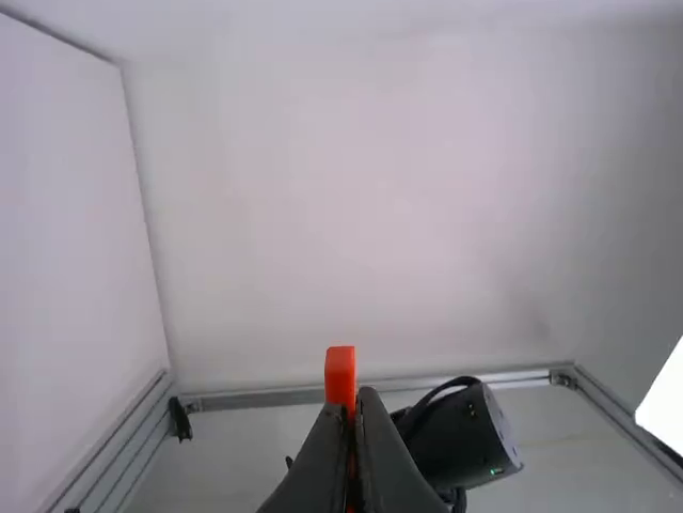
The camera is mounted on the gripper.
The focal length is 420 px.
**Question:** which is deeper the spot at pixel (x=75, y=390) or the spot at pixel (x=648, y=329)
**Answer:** the spot at pixel (x=648, y=329)

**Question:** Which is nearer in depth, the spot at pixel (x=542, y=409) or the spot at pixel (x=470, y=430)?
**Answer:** the spot at pixel (x=470, y=430)

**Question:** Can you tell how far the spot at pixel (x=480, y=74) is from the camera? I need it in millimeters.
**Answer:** 886 mm

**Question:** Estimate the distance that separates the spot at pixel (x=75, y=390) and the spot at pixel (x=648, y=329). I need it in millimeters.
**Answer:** 1239 mm

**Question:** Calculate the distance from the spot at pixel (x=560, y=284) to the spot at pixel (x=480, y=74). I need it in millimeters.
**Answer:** 523 mm

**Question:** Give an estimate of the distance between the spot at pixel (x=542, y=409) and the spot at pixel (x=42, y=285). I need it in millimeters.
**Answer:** 1002 mm

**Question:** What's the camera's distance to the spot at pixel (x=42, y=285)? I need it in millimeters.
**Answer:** 606 mm

